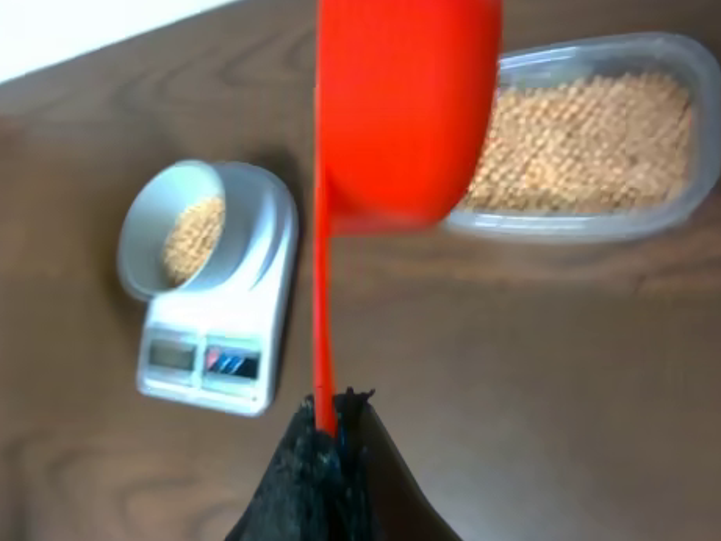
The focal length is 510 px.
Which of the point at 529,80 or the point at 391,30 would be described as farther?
the point at 529,80

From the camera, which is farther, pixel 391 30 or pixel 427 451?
pixel 427 451

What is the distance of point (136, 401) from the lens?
0.495 metres

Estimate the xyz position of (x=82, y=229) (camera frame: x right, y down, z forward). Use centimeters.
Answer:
(-35.4, -5.3, 61.6)

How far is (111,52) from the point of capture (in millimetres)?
700

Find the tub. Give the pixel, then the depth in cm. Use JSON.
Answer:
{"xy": [607, 136], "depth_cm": 32.0}

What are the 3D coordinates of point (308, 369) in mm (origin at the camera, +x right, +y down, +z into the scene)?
(-44, 82, 418)

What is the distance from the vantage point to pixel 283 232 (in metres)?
0.438

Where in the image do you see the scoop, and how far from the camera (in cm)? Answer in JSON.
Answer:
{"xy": [404, 113], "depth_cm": 9.5}

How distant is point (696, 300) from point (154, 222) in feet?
1.379

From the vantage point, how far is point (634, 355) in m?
0.323

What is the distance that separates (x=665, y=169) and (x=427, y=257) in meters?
0.163

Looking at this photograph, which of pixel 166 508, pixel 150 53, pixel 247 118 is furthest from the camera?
pixel 150 53

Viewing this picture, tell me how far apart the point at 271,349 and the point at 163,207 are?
0.168 metres

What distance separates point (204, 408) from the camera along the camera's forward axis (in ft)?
1.493

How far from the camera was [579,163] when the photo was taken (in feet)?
1.066

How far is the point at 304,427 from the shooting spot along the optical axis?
8.9 cm

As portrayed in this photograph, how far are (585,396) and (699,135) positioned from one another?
162 millimetres

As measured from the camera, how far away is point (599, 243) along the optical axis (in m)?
0.349
